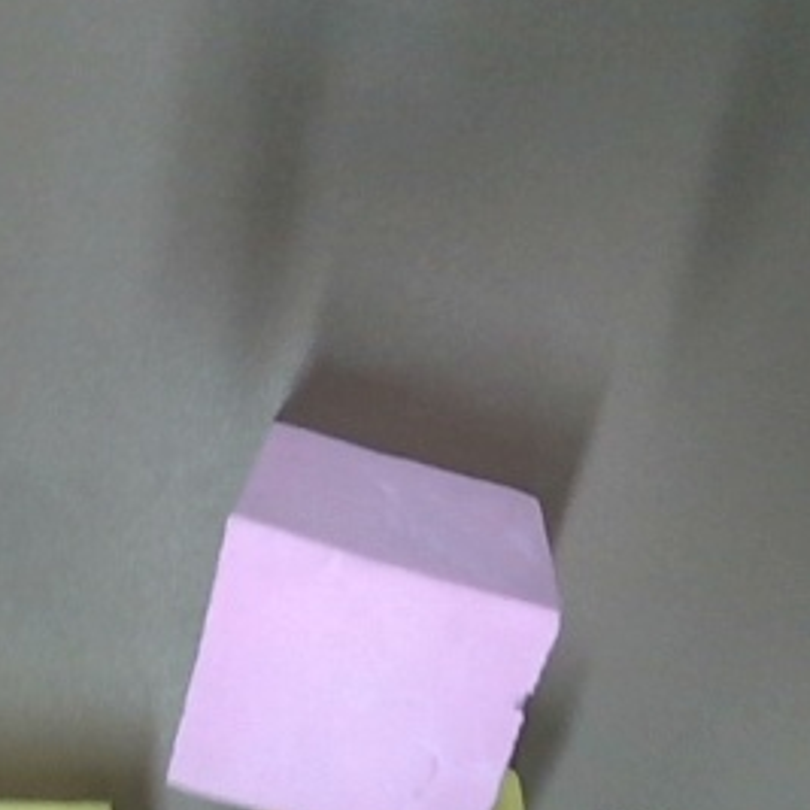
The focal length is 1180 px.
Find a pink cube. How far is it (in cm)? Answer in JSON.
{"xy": [371, 644], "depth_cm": 21.8}
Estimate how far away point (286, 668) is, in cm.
22.1
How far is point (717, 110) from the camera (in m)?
0.24
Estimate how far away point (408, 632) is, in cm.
21.7
